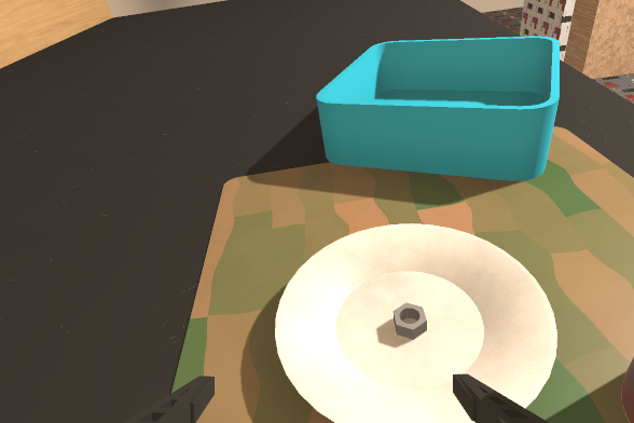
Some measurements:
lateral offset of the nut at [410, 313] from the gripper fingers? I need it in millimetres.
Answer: 42 right
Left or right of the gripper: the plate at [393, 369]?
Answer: right
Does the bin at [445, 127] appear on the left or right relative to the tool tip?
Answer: right
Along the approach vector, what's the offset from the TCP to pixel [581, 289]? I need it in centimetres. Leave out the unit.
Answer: 7.1
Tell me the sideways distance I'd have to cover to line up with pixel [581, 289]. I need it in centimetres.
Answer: 14.1 right
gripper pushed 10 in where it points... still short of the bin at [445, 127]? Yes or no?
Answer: no
